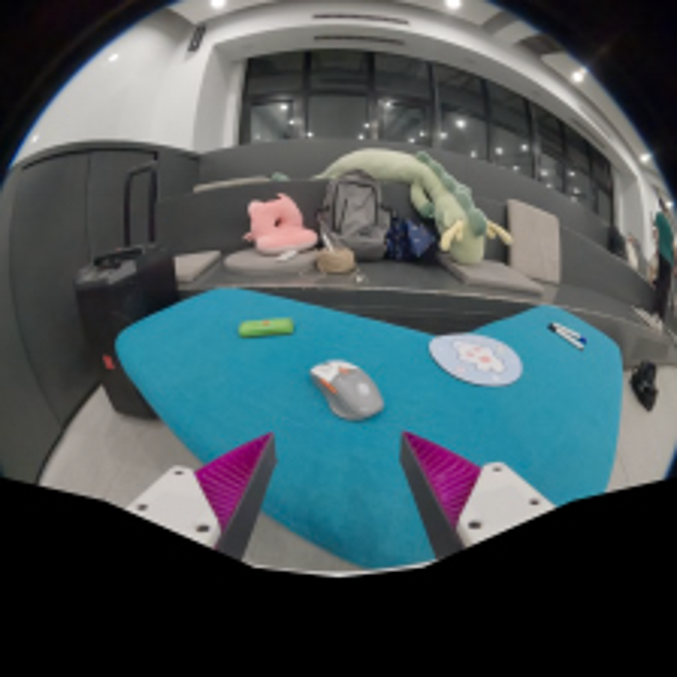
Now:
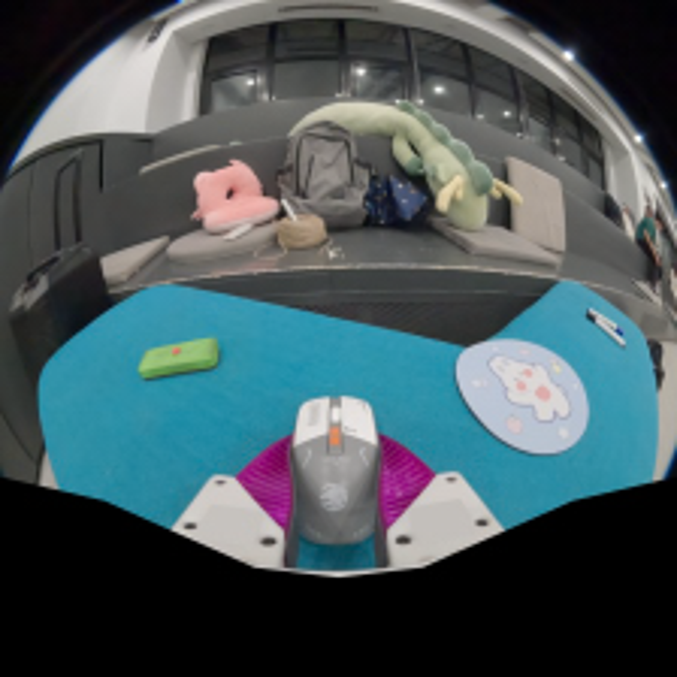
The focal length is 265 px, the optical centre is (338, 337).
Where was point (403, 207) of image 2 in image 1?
[415, 245]
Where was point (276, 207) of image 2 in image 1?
[316, 238]
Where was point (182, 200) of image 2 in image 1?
[234, 222]
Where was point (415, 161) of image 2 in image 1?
[427, 206]
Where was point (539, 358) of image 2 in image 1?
[489, 343]
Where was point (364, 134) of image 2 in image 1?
[388, 182]
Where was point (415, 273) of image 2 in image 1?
[417, 296]
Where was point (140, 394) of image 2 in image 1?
[239, 344]
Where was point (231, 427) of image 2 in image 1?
[305, 358]
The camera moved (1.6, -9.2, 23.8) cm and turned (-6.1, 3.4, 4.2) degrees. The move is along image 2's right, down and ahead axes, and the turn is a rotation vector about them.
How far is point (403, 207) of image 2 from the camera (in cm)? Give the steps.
Same point in image 1: (415, 245)
Lens distortion: too large to triangulate
Depth by eye ≈ 84.7 cm
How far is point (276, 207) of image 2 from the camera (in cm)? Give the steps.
Same point in image 1: (316, 238)
Lens distortion: too large to triangulate
Depth by eye ≈ 87.0 cm
